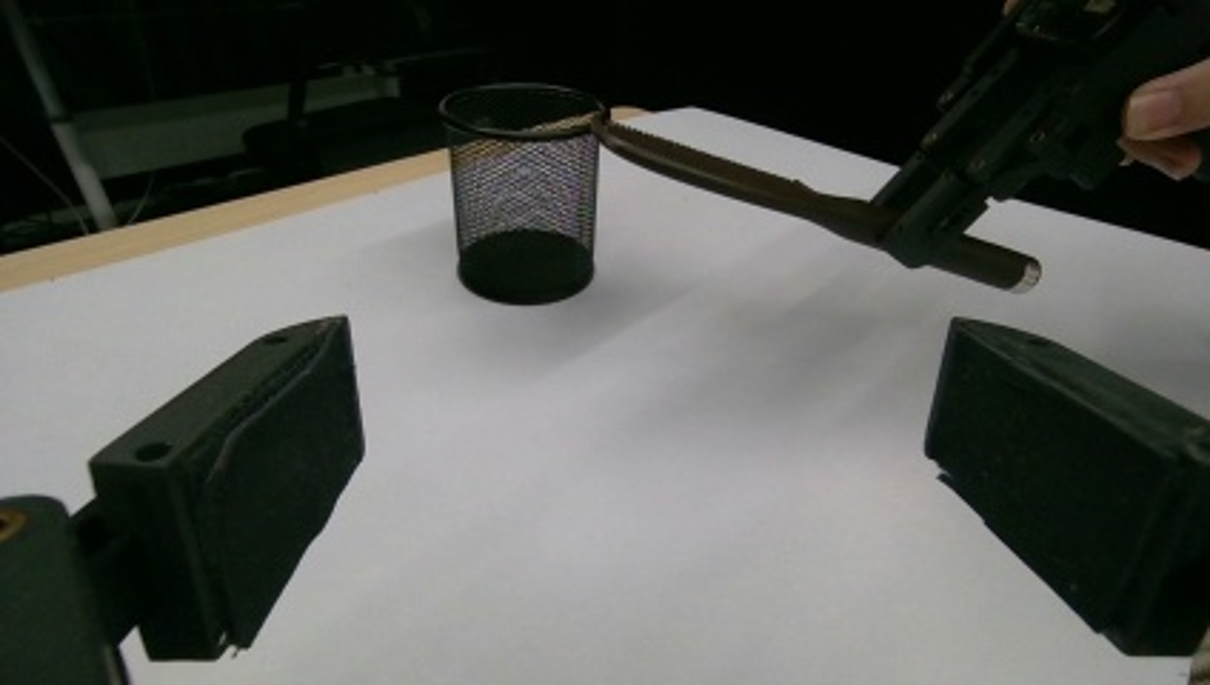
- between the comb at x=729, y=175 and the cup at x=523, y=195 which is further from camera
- The cup
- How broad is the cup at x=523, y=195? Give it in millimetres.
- Approximately 74 millimetres
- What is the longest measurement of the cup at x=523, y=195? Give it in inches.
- Approximately 5.0 inches
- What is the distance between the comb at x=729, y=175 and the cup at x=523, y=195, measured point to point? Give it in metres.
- Approximately 0.112 metres
